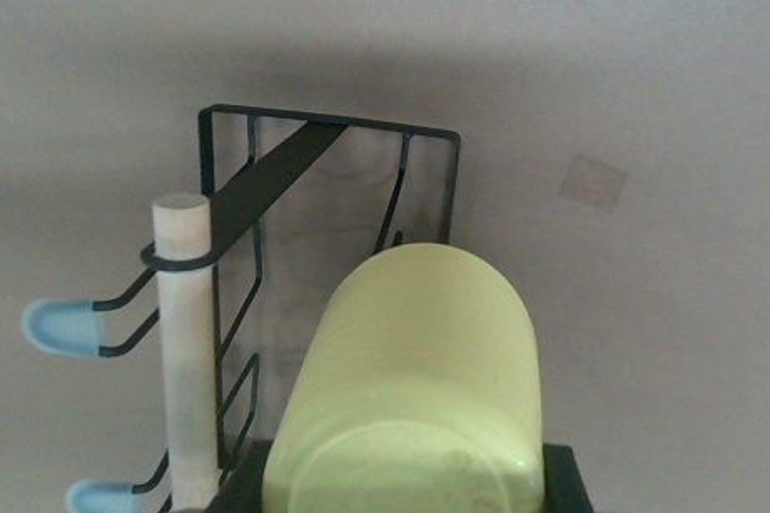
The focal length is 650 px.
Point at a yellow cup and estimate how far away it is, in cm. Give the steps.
Position in the image: (405, 487)
Opposite edges: (274, 440), (540, 440)
Size in the image = 540 - 274 = 266 px
True size ≈ 5.5 cm
Depth = focal length * true size / size in the image = 650 * 5.5 / 266 = 13.4 cm
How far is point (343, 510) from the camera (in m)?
0.127
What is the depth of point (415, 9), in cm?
30.4
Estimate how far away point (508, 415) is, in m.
0.134
